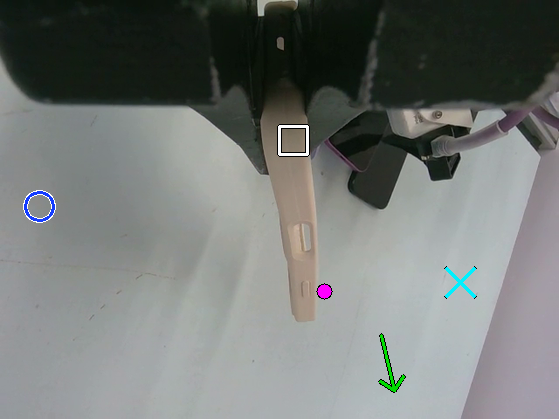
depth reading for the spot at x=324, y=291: 41 cm.
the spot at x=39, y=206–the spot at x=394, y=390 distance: 56 cm.
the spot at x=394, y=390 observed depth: 54 cm.
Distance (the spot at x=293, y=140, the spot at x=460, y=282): 64 cm.
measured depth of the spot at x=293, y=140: 9 cm.
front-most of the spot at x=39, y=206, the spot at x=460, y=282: The spot at x=39, y=206.
